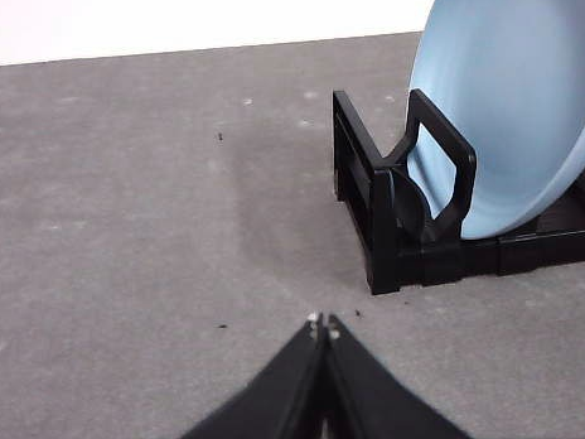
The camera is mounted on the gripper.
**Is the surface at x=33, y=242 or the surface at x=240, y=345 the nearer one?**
The surface at x=240, y=345.

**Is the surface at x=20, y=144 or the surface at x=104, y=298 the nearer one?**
The surface at x=104, y=298.

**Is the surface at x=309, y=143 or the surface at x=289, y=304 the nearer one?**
The surface at x=289, y=304.

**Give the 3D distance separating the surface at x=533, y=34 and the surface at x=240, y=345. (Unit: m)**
0.239 m.

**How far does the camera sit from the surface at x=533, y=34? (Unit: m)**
0.323 m.

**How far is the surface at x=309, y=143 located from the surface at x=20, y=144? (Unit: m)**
0.254 m.

